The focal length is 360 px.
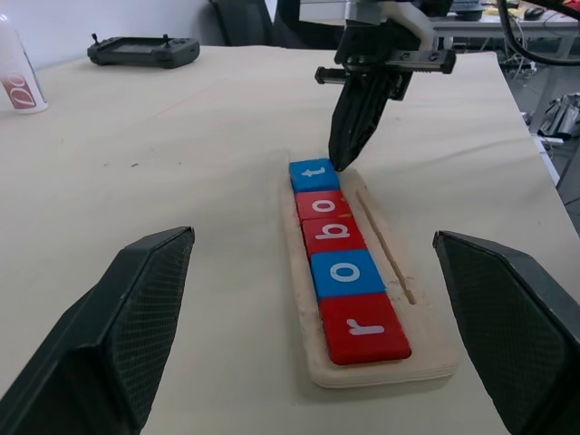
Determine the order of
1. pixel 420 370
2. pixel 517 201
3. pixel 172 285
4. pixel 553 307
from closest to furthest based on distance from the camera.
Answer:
pixel 553 307 < pixel 172 285 < pixel 420 370 < pixel 517 201

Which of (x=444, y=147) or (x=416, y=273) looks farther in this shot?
(x=444, y=147)

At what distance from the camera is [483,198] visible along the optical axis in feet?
0.866

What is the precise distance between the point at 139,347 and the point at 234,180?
23.7 cm

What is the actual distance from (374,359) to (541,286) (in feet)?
0.316

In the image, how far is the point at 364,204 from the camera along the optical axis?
0.254 meters

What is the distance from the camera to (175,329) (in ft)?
0.284

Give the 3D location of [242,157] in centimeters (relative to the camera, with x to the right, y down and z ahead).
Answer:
(-4.5, -5.9, 33.3)

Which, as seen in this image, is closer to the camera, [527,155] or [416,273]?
[416,273]

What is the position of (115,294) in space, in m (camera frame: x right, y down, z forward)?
(-0.031, 0.013, 0.063)

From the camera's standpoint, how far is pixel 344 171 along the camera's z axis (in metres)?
0.292

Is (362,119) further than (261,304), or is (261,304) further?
(362,119)

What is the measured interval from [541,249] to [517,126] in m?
0.219

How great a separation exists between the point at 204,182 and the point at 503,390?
26.2cm

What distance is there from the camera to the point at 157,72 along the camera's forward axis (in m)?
0.635

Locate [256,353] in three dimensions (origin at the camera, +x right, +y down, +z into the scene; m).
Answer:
(-0.016, 0.061, 0.163)

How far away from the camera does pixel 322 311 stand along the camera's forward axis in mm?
167

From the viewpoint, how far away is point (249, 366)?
0.158m

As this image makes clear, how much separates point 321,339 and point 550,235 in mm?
175

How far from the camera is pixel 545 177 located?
11.41 inches

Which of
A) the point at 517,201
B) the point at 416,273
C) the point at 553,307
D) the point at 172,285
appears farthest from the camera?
the point at 517,201

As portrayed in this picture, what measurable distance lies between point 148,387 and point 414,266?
0.163 metres

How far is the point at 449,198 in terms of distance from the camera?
0.865 ft
